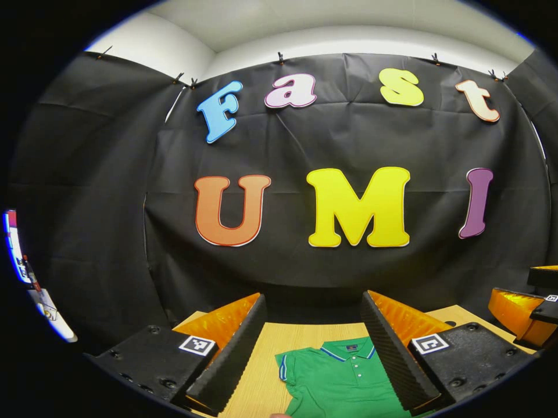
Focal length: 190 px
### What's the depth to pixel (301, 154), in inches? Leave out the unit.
23.4

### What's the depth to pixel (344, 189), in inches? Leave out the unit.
21.9

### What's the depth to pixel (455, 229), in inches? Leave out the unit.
17.6

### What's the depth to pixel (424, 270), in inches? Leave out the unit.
19.4

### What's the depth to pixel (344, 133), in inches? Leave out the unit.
21.7

